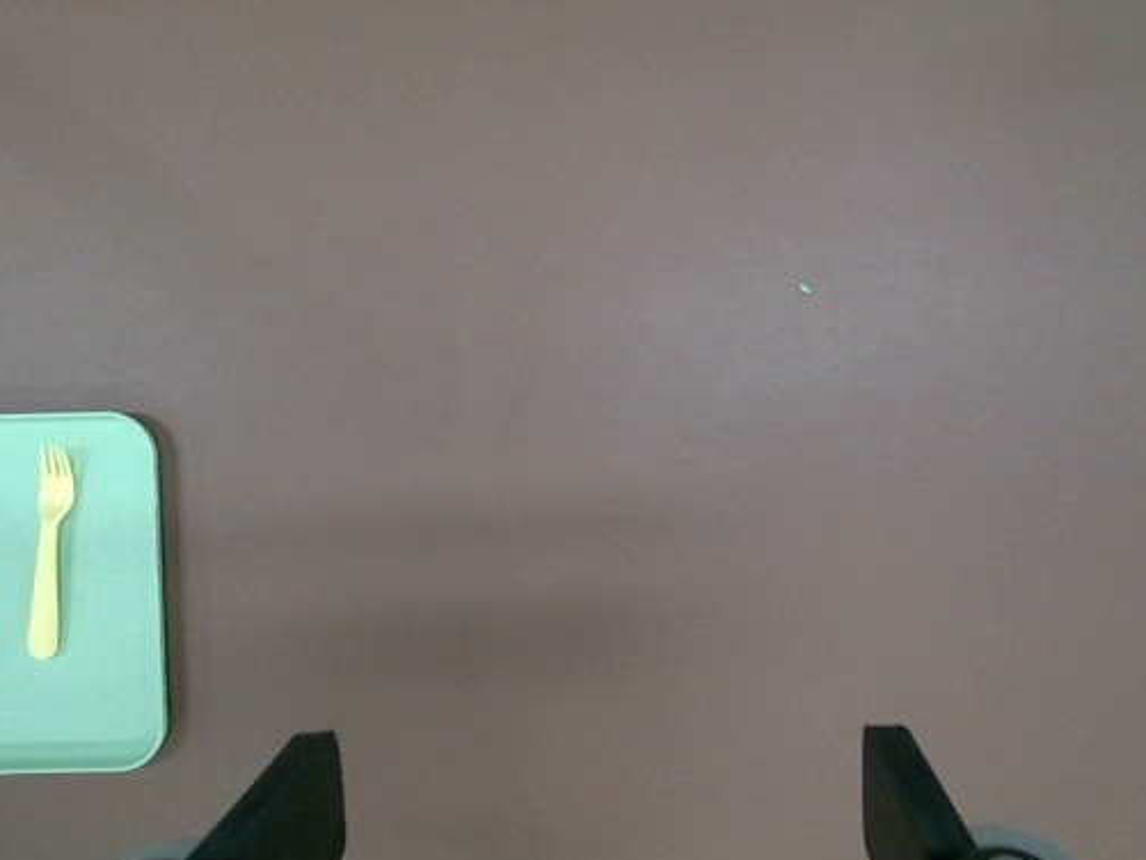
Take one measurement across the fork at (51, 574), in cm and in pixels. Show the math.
True span ≈ 16.1 cm
Edge pixels: (45, 660), (61, 446)
Apparent span = sqrt((61 - 45)^2 + (660 - 446)^2) = 215 px
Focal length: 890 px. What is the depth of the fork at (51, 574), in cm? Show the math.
Distance = focal length * true span / apparent span = 890 * 16.1 / 215 = 66.6 cm
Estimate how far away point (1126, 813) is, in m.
0.647
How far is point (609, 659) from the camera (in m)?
0.652
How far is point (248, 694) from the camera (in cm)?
65.8
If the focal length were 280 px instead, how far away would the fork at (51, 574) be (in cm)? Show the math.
Distance = focal length * true span / apparent span = 280 * 16.1 / 215 = 21.0 cm
